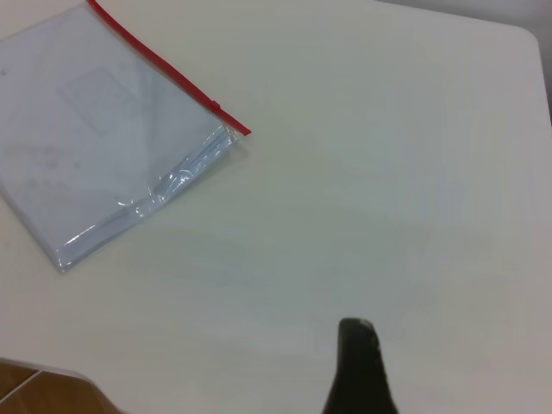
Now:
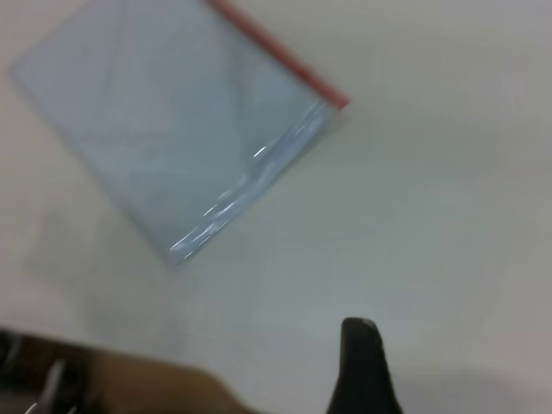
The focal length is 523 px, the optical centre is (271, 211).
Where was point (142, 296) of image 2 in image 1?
[20, 295]
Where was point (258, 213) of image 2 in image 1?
[153, 223]
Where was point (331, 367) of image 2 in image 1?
[213, 364]
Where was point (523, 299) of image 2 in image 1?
[385, 303]
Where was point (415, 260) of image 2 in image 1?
[295, 269]
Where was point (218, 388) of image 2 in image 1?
[92, 386]
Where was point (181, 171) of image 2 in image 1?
[80, 182]
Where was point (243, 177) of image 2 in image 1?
[142, 191]
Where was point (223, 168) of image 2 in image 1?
[123, 183]
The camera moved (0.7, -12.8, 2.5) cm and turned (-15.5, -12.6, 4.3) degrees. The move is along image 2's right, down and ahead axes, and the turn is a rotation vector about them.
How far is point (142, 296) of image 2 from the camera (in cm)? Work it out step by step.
In image 1: (20, 295)
Lens distortion: small
With the camera's turn undone = (20, 295) rotated by (15.5, 12.6, -4.3) degrees = (153, 164)
Disparity in y = 164 - 296 = -132 px
Pixels from centre = 164 - 211 = -47 px
Depth = (focal length · move down - pixels from centre · move ahead) / disparity = (523 · (-12.8) - (-47) · 2.5) / (-132) = (-6694.4 - (-117.5)) / (-132) = -6576.9 / (-132) = 49.8 cm
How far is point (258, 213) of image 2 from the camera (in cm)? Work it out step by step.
In image 1: (153, 223)
Lens distortion: small
With the camera's turn undone = (153, 223) rotated by (15.5, 12.6, -4.3) degrees = (265, 85)
Disparity in y = 85 - 213 = -128 px
Pixels from centre = 85 - 211 = -126 px
Depth = (focal length · move down - pixels from centre · move ahead) / disparity = (523 · (-12.8) - (-126) · 2.5) / (-128) = (-6694.4 - (-315)) / (-128) = -6379.4 / (-128) = 49.8 cm
